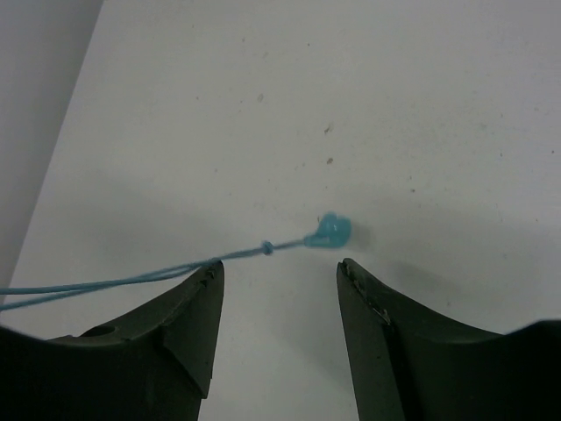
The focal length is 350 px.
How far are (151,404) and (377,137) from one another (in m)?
0.226

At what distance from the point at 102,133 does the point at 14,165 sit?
0.890 ft

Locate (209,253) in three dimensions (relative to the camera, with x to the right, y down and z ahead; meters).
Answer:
(-0.071, 0.038, 0.328)

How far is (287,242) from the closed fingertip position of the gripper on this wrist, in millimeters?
130

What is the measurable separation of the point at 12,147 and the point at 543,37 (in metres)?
0.785

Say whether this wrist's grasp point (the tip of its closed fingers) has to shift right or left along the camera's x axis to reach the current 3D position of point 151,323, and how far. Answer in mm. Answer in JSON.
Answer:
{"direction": "left", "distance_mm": 30}

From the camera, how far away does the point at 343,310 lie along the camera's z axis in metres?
0.138

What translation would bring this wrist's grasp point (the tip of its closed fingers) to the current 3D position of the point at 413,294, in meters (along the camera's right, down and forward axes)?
(0.083, 0.028, 0.067)

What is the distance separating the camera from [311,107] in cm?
29.1

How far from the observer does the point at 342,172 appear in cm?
26.2

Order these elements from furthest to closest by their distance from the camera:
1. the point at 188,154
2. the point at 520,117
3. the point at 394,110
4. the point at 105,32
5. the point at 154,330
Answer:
the point at 105,32 > the point at 188,154 > the point at 394,110 > the point at 520,117 > the point at 154,330

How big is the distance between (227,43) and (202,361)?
0.359 metres

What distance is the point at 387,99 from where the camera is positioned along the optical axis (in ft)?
0.828

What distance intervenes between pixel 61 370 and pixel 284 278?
232 millimetres

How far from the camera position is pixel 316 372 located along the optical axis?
0.242 meters

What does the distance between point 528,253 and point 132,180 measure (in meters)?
0.414

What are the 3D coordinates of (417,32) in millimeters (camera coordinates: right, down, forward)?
(97, -132, 249)

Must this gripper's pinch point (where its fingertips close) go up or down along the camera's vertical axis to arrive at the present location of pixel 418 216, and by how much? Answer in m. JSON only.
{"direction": "up", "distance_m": 0.021}

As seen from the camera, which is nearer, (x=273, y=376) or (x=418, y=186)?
(x=418, y=186)

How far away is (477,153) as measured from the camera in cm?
21.0

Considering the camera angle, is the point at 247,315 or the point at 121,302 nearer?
the point at 247,315

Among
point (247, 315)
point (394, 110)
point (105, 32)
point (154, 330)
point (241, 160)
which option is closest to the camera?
point (154, 330)

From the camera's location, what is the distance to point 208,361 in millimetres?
116

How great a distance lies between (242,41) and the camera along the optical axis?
0.363m

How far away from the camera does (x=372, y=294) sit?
0.101m

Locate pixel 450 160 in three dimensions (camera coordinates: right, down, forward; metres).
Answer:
(0.105, -0.034, 0.218)

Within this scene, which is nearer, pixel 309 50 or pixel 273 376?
pixel 273 376
